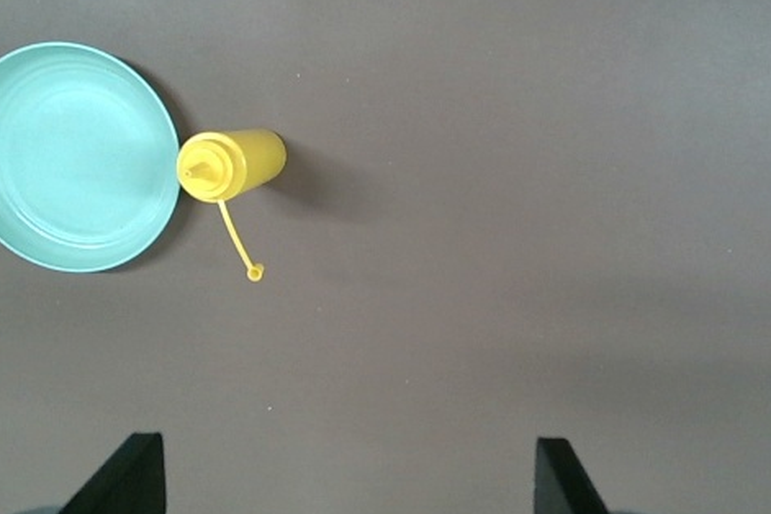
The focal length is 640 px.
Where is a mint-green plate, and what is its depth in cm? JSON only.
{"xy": [67, 139], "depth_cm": 55.7}
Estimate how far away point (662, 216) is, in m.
0.558
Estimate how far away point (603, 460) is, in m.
0.604
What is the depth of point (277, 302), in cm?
58.4
